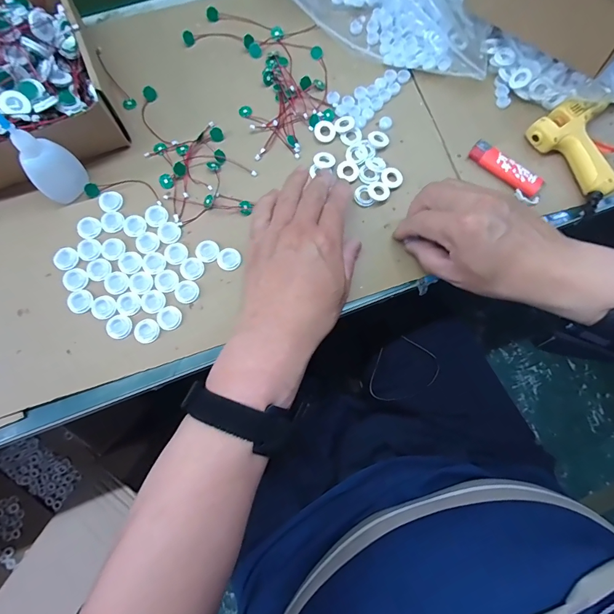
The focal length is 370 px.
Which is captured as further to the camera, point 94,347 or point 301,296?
point 94,347

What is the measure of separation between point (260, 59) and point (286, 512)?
0.51 m

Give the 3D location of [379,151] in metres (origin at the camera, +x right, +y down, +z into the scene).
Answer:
(0.079, -0.170, 0.402)

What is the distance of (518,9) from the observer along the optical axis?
373 mm

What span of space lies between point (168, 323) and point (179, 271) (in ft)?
0.18

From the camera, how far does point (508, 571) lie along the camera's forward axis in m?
0.30

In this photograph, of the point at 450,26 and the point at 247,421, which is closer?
the point at 247,421

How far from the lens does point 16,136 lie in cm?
30.5

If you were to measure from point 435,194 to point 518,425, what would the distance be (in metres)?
0.36

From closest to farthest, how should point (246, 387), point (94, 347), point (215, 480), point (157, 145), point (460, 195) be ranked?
point (215, 480), point (246, 387), point (460, 195), point (94, 347), point (157, 145)

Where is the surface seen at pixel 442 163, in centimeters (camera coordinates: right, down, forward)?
(14.8, -15.6, 40.0)

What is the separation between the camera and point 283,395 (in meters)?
0.27

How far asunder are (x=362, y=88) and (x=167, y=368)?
14.52 inches

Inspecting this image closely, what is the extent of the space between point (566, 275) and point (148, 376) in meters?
0.37

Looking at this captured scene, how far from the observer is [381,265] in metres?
0.38

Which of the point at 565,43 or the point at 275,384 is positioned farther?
the point at 565,43

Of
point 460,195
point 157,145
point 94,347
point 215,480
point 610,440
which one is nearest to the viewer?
point 215,480

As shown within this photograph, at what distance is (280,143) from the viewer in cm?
40.1

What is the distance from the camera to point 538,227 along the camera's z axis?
0.992 feet

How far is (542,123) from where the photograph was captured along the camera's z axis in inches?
15.25

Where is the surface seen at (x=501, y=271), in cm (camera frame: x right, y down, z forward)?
(15.8, -2.9, 29.8)

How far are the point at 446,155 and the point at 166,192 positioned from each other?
1.002ft

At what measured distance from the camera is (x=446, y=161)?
401mm
